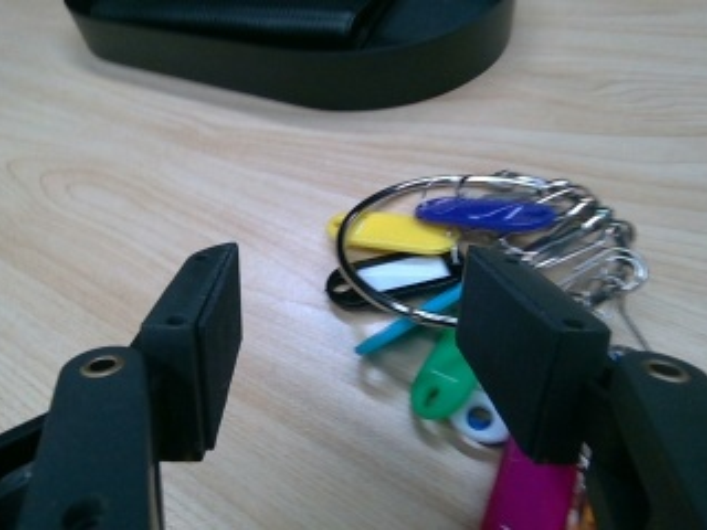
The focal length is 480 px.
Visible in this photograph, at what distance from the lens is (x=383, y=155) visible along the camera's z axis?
0.685ft

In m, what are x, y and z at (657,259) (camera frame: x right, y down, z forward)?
(0.098, -0.002, 0.165)

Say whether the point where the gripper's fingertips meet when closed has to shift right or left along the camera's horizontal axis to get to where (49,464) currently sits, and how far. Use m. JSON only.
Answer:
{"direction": "left", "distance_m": 0.031}

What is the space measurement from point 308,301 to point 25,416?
100 millimetres

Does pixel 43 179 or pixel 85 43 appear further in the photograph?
pixel 85 43

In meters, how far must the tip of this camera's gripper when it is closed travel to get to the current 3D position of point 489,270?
0.03

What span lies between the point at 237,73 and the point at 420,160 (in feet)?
0.36

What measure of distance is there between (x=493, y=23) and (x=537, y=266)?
134 mm

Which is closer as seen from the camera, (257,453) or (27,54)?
(257,453)

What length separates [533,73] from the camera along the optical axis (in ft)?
0.77

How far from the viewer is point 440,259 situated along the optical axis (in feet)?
0.54

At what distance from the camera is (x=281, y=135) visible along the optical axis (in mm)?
225

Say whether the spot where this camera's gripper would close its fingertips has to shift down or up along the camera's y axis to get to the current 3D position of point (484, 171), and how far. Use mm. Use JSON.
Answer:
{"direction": "up", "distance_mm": 44}

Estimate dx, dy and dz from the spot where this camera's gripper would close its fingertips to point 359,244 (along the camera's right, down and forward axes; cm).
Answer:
(0.3, -1.4, 5.7)

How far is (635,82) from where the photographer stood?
0.734 ft

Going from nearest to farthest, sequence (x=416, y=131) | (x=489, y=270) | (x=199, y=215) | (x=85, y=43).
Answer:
1. (x=489, y=270)
2. (x=199, y=215)
3. (x=416, y=131)
4. (x=85, y=43)

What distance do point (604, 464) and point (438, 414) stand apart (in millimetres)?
57

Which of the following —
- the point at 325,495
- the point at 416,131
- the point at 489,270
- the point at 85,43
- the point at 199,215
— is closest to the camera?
the point at 489,270

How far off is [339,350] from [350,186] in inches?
2.96

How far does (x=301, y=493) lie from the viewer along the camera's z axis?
0.417 feet

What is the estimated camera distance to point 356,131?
0.726 feet

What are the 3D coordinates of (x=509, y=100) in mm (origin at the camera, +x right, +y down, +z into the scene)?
(70, -75, 225)

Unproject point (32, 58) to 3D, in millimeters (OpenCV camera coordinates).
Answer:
(-220, -142, 308)

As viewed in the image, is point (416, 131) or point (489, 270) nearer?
point (489, 270)

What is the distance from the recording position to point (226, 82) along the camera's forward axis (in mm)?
251

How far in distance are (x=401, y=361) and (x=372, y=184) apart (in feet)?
0.26

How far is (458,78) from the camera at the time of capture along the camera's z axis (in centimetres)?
23.0
